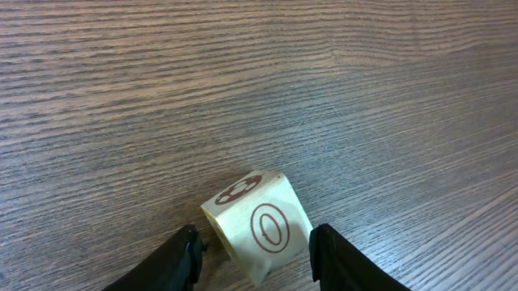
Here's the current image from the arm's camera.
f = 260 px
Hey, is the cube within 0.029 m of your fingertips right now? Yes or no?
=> Yes.
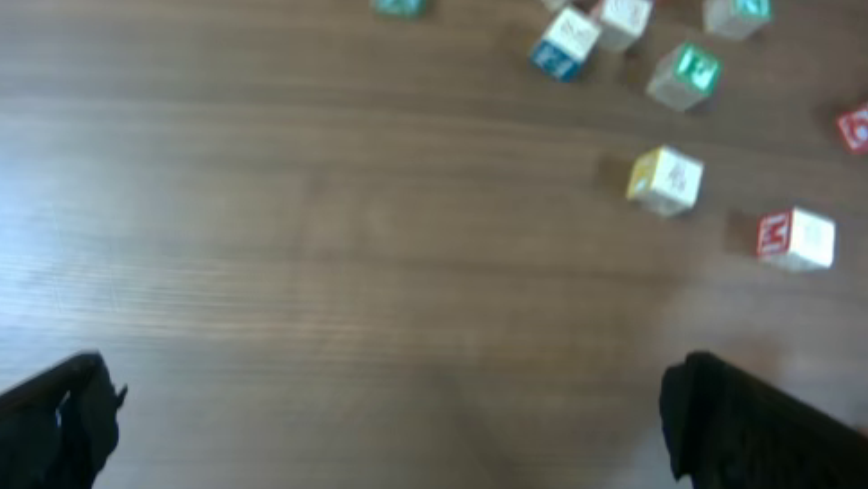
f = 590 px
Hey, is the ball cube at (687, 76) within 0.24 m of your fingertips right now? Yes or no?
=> No.
